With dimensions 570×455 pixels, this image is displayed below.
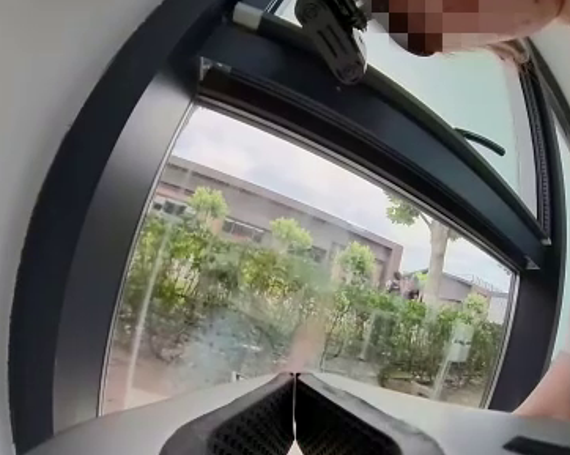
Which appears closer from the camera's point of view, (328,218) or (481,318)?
(328,218)

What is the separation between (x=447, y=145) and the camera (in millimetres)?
323

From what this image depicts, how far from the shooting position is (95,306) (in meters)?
0.183

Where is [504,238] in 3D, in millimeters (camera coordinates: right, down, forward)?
(452, 12, 384)

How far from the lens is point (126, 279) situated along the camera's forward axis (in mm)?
258

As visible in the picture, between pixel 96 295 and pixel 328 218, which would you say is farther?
pixel 328 218

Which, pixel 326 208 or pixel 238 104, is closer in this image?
pixel 238 104

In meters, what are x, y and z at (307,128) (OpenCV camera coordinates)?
(0.030, -0.135, 0.313)

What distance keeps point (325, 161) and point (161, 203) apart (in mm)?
246

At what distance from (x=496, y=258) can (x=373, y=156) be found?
1.513 feet

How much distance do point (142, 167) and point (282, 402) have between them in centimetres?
23.2

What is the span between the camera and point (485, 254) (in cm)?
46.9

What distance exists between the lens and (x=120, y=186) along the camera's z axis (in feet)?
0.589

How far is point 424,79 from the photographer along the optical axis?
42.1 cm

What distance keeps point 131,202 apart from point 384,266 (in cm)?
38.9

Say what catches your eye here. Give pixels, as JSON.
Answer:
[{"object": "window", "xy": [306, 279]}]

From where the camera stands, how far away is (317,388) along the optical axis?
82mm

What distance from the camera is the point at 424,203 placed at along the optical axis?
0.388m
